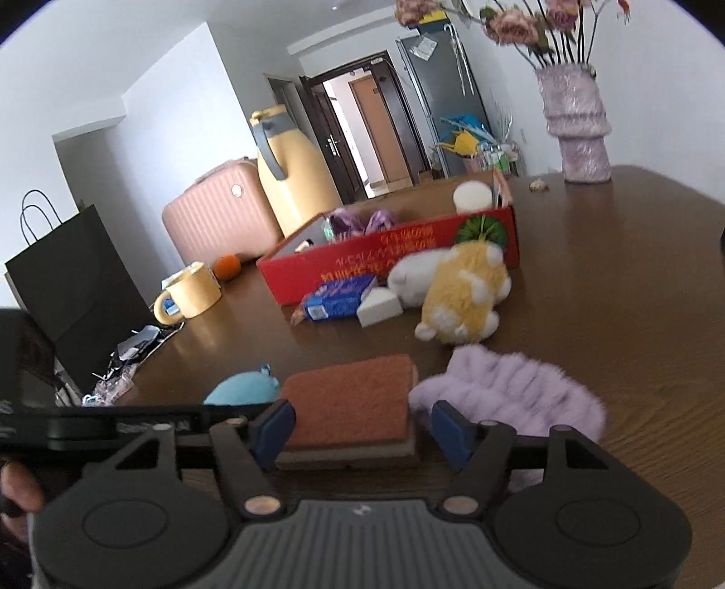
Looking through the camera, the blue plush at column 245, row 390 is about 250 mm away.
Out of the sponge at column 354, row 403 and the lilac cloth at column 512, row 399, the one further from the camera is the sponge.
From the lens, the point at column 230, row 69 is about 2206 mm away.
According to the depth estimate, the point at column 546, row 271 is 307 mm from the camera.
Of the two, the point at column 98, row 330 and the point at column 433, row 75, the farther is the point at column 433, row 75.
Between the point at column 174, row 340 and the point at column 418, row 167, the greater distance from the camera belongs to the point at column 418, row 167.
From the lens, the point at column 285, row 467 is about 207 mm away.
